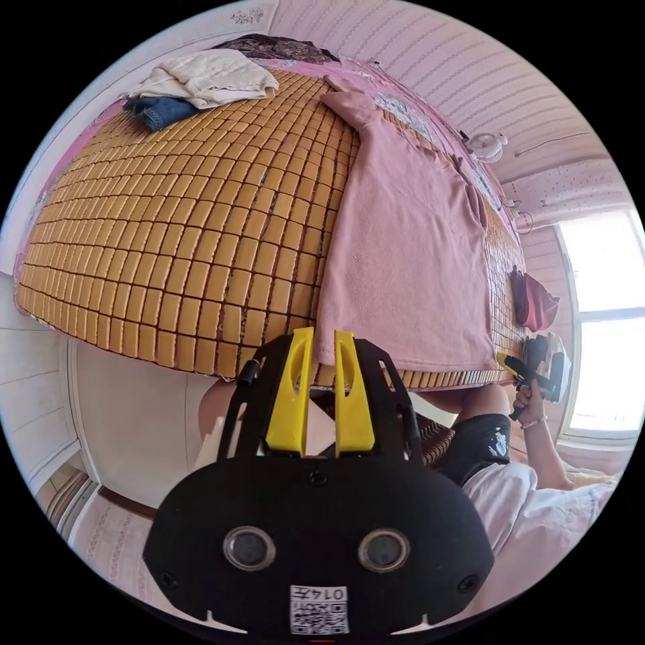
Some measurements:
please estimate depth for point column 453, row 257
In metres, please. Looks like 0.342 metres.
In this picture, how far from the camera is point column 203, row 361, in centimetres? I'd estimate 17.5 centimetres.
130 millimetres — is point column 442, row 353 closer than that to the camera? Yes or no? no
